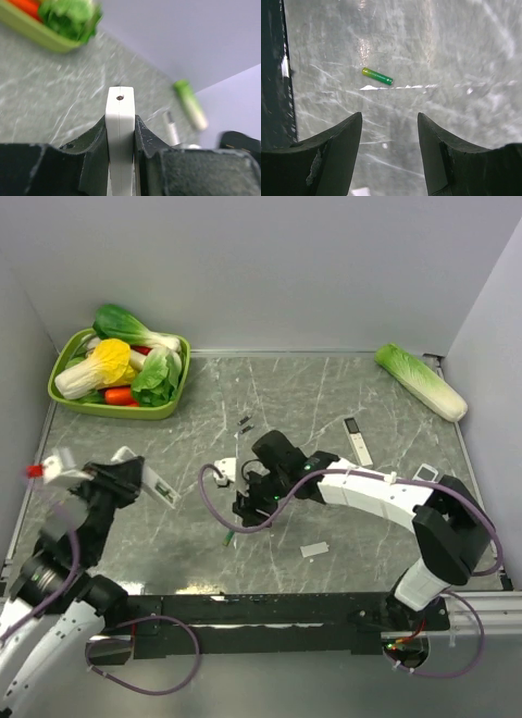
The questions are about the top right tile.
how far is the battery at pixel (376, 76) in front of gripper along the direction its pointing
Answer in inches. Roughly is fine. 3
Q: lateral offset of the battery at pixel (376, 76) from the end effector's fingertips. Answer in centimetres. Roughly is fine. left: 2
